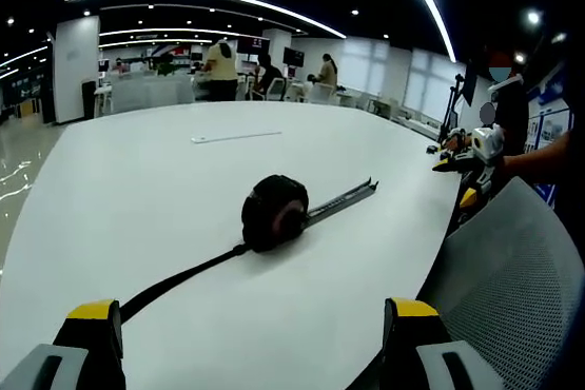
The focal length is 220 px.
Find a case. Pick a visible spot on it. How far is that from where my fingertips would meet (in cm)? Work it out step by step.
Where the fingertips would meet: pixel (268, 298), depth ≈ 11.6 cm
Case: pixel (275, 212), depth ≈ 24.2 cm
Forward = object depth - fingertip depth = 24.2 - 11.6 = 12.6 cm
Right of the fingertips ≈ 1.1 cm
Down from the fingertips ≈ -3.9 cm
Total distance = √(forward² + right² + down²) = √(12.6² + 1.1² + (-3.9)²) = 13.2 cm
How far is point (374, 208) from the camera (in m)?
0.389
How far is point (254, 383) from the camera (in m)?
0.138
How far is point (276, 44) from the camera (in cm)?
599.5
